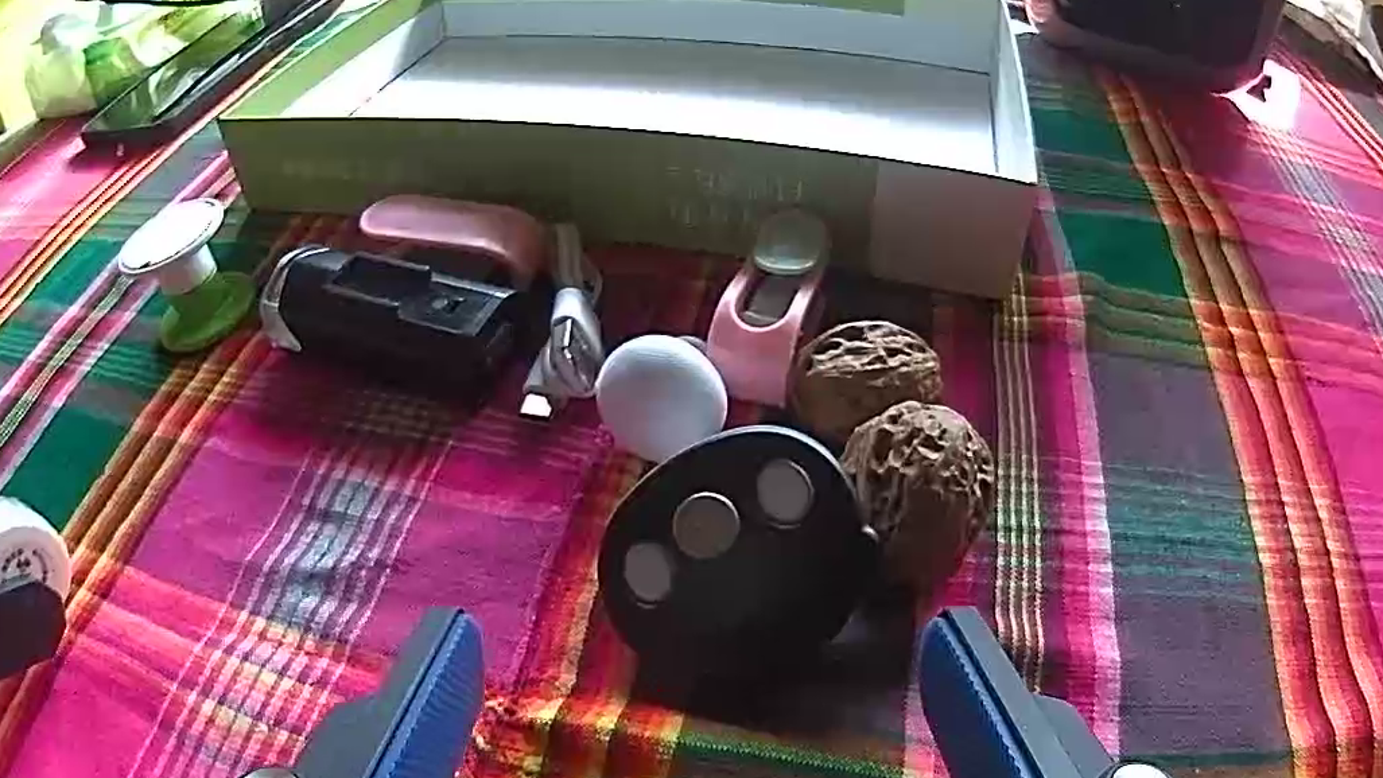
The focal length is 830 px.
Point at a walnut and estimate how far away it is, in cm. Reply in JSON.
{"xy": [920, 463], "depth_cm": 13.2}
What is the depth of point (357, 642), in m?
0.140
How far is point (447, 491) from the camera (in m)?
0.164
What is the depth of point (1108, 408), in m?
0.174
